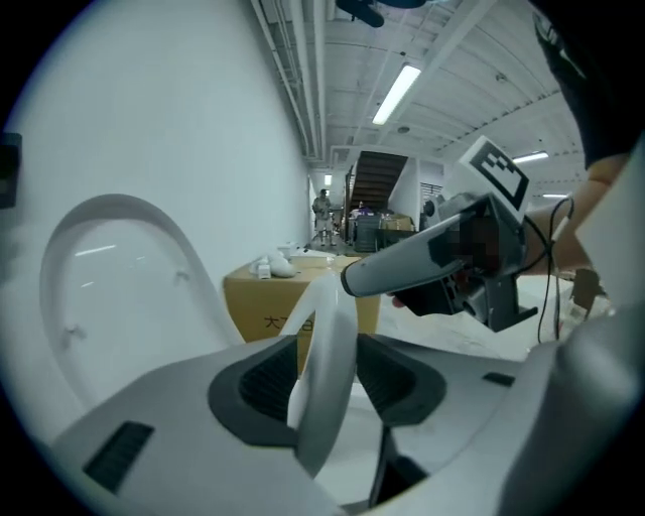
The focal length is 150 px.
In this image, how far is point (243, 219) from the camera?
904mm

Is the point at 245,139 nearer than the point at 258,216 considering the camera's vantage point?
Yes

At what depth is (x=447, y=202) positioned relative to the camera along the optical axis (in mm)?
111

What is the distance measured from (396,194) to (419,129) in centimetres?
212.4

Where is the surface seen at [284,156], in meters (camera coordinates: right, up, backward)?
(-0.535, 1.339, -1.749)

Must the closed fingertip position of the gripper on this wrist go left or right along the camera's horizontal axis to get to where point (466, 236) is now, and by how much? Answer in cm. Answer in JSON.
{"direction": "right", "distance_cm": 7.7}

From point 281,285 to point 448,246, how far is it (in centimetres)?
69.0

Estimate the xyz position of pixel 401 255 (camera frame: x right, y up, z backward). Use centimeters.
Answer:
(4.7, 0.1, -8.7)

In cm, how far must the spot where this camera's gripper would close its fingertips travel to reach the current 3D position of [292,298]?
62.8

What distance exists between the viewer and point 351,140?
9.224ft

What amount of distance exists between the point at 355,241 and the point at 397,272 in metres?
3.559

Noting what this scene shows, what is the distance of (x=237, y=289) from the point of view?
70.2 cm

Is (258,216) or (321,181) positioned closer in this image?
(258,216)

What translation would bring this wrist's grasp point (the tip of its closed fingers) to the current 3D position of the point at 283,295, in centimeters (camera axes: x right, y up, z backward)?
(-20.6, -12.9, -58.9)

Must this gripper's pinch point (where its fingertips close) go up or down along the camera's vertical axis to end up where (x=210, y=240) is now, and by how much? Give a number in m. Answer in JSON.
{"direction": "up", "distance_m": 0.135}

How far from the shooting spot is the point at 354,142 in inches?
109.97

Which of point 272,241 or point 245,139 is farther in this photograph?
point 272,241

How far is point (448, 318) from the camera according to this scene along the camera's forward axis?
133.0 cm

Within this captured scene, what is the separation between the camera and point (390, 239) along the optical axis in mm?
3028

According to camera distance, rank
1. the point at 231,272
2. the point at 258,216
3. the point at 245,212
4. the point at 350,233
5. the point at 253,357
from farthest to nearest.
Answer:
the point at 350,233 → the point at 258,216 → the point at 245,212 → the point at 231,272 → the point at 253,357

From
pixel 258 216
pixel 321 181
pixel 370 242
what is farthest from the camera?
pixel 321 181

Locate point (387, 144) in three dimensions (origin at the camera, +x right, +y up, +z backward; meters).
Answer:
(1.411, 2.573, -2.819)

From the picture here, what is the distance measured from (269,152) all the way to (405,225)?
3058 millimetres

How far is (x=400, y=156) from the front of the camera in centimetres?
318.2

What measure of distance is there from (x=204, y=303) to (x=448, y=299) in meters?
0.477

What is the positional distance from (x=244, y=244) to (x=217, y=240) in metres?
0.275

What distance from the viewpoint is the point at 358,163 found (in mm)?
3561
